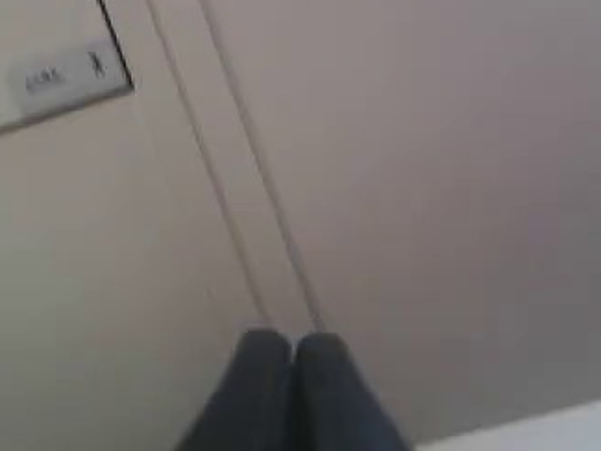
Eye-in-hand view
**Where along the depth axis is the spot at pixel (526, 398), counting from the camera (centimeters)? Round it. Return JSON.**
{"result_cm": 109}

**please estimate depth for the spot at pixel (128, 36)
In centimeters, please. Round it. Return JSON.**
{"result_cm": 106}

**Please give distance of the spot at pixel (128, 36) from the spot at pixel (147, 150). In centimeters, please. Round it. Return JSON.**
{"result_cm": 14}

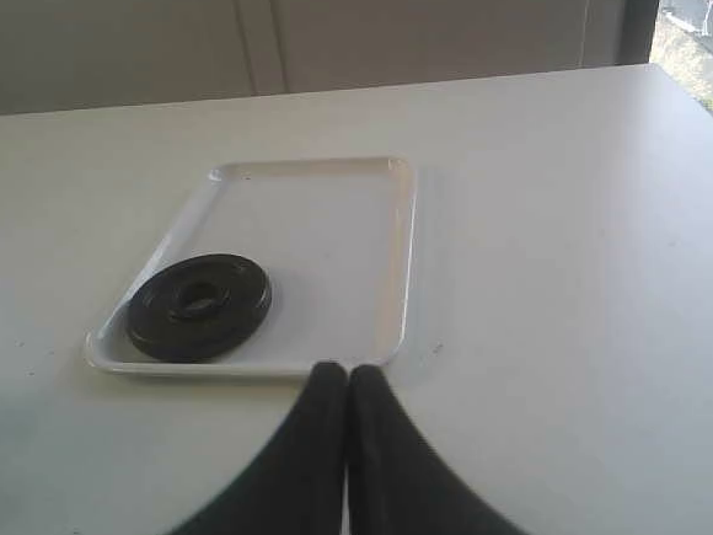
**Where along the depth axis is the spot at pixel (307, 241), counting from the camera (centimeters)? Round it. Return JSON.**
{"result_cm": 46}

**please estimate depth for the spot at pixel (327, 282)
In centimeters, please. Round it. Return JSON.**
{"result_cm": 42}

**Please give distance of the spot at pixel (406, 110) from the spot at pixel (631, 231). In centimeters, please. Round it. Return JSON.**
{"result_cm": 29}

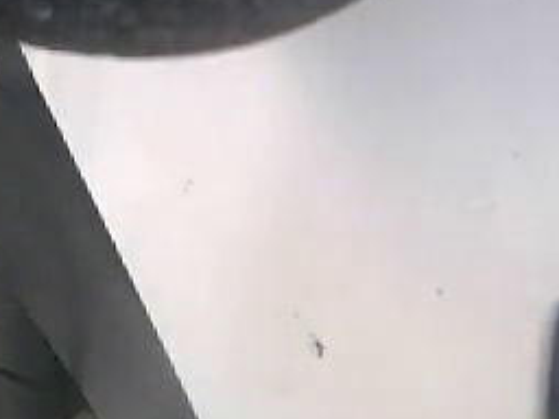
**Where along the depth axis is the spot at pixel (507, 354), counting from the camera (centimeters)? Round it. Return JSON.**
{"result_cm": 18}

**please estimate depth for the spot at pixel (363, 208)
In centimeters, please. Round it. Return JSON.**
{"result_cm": 21}

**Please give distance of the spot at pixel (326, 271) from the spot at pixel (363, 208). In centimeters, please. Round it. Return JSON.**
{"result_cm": 2}

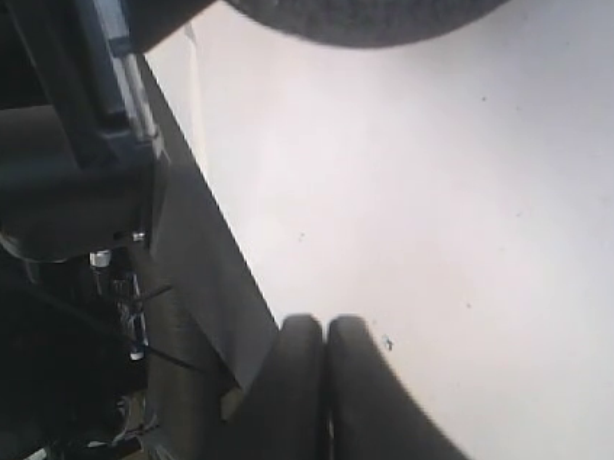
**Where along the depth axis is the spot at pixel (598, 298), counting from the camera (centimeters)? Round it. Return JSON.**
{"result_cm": 15}

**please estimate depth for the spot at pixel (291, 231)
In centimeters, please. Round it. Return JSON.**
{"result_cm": 28}

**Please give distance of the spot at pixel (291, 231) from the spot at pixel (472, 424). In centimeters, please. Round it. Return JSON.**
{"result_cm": 11}

